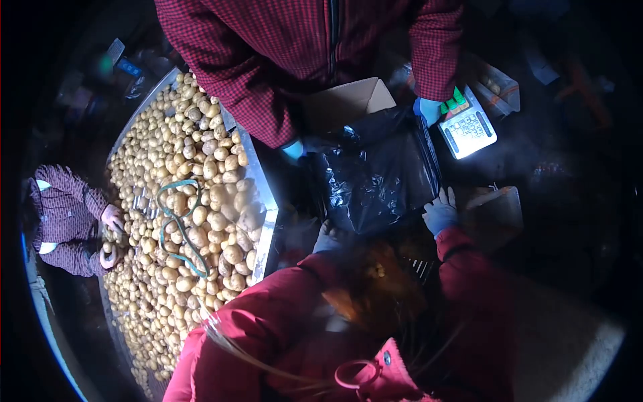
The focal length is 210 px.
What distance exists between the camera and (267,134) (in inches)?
16.22

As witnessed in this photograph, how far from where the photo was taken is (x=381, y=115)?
0.520 meters

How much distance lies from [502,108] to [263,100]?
2.857 feet

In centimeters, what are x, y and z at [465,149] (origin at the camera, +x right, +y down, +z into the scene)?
(39.1, -18.7, 50.8)

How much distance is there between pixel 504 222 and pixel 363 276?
2.377 feet

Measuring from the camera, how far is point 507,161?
3.673ft

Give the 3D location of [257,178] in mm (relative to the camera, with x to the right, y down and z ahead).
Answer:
(-165, -71, 416)

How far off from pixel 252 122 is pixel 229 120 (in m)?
0.134

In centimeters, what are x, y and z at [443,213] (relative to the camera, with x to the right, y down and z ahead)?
(29.6, 0.5, 50.4)

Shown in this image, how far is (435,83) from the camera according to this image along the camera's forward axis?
0.355 m

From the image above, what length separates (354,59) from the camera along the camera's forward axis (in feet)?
1.203

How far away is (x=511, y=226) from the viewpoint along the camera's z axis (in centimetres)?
58.2

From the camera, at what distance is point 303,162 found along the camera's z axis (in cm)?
55.6

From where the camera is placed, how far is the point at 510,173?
1123 millimetres

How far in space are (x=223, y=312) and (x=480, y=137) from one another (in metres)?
0.720

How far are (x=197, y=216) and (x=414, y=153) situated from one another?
0.578 meters

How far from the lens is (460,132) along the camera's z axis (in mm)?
502

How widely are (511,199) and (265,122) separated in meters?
0.849
